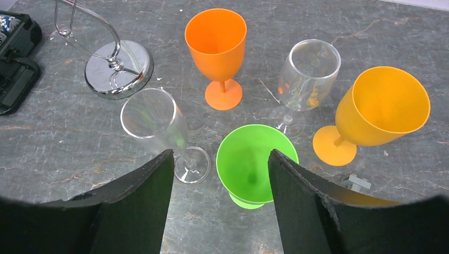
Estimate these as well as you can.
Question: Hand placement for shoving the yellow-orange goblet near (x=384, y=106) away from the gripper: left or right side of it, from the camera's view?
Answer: left

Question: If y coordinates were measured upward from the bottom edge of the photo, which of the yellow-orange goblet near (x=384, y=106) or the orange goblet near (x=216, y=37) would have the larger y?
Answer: the orange goblet

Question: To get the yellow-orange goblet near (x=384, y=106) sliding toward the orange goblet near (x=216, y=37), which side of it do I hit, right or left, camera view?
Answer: right

